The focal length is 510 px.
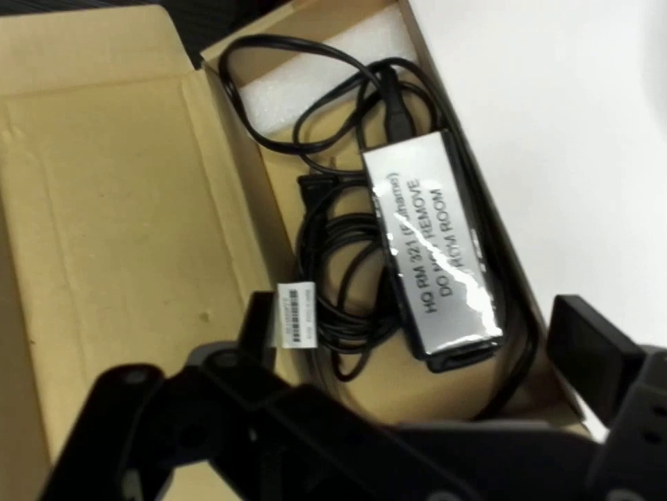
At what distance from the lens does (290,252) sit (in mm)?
315

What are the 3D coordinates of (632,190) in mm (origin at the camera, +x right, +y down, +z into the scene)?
(152, -31, 267)

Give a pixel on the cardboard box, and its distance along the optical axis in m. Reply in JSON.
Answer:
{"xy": [143, 222], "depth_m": 0.278}

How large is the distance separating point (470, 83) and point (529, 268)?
0.111 metres

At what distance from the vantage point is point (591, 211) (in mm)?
272

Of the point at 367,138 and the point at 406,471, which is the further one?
the point at 367,138

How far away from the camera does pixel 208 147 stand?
11.39 inches

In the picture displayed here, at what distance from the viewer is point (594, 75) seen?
27.8 centimetres

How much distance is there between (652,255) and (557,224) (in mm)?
45

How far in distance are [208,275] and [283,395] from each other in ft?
0.621

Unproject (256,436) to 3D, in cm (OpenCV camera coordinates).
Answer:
(-1.5, 3.5, 9.6)

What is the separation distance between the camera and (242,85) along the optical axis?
0.338 m

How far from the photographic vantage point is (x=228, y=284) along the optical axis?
27.5 cm

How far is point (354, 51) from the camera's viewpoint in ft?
1.048

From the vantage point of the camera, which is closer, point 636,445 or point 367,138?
point 636,445

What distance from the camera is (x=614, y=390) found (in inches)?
5.05

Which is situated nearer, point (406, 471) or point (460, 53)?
point (406, 471)

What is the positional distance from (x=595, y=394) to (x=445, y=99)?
199mm
